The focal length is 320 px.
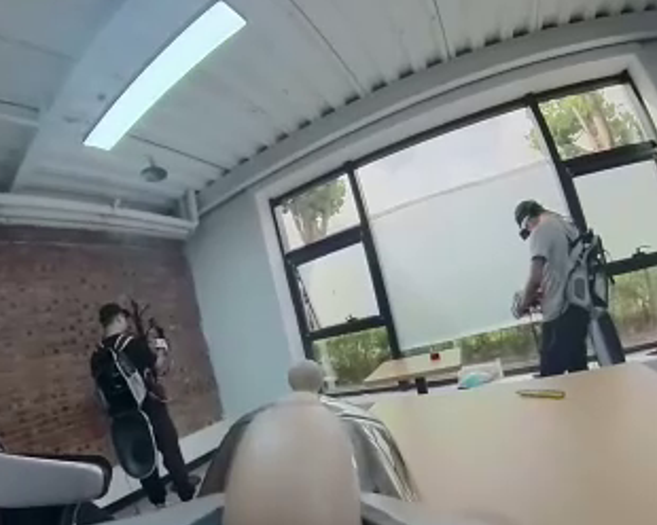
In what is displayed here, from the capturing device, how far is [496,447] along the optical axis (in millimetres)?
603

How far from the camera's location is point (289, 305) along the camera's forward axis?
120.71 inches

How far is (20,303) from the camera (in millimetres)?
1789

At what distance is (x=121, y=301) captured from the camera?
2568mm

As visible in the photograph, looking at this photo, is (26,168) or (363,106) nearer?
(26,168)

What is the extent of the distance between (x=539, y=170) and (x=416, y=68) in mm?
1219

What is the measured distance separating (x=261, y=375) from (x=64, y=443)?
6.186 feet

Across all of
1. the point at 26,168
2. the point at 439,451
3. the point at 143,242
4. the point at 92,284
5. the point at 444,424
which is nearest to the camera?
the point at 439,451

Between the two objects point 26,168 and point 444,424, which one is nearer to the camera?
point 444,424

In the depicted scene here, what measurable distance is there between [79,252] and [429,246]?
3.007 meters

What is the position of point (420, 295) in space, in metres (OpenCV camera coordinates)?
(0.792, 0.266, 2.712)

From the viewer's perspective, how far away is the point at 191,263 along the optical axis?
3.473m

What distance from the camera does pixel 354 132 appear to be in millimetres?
2717

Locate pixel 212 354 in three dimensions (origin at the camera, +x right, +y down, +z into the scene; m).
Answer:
(-1.280, 0.993, 3.285)

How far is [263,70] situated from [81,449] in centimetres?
309.2

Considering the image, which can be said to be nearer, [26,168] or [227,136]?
[26,168]

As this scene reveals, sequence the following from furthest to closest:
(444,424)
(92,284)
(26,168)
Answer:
(92,284)
(26,168)
(444,424)

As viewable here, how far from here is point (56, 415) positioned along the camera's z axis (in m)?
1.719

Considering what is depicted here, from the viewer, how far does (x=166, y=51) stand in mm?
1300

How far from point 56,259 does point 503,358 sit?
379.0 cm

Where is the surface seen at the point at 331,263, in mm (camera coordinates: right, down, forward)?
(32, 8, 3056)

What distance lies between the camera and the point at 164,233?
123.00 inches

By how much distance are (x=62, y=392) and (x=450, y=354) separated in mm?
2882
